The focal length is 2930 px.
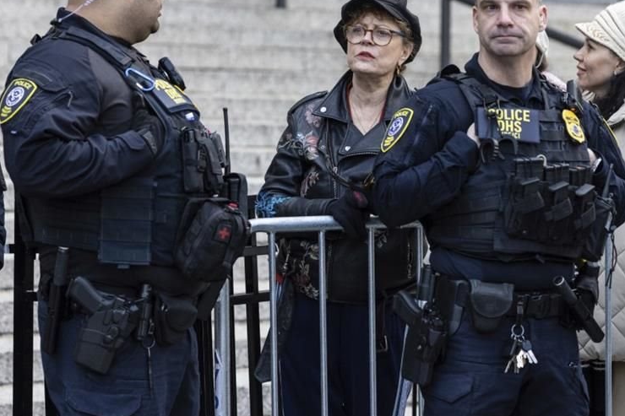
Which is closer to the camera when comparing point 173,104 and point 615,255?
point 173,104

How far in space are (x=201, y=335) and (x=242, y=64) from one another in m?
8.70

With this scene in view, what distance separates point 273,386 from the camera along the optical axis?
9.13 m

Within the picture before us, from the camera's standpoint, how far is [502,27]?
841 cm

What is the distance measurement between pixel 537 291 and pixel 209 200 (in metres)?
1.23

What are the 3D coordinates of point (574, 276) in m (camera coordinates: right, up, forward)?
(0.77, -0.20, 8.60)

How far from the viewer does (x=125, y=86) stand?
25.1 ft

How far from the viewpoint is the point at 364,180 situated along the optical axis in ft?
29.9

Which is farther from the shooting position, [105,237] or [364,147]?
[364,147]

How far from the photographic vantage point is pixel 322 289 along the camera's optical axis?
9.05 metres

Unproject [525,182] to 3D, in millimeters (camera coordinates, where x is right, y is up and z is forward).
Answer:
(584, 69, 8038)

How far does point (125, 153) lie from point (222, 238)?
362mm

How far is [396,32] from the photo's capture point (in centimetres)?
973

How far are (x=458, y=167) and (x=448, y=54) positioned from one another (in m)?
9.51

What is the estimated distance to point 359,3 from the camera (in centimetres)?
973

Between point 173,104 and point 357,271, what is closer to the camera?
point 173,104

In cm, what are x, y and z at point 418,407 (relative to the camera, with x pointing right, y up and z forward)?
(37, -70, 1029)

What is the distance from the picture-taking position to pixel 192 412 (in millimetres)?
8078

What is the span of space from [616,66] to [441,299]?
2.14m

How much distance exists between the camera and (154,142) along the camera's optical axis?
24.6 feet

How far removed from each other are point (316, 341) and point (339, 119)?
73 cm
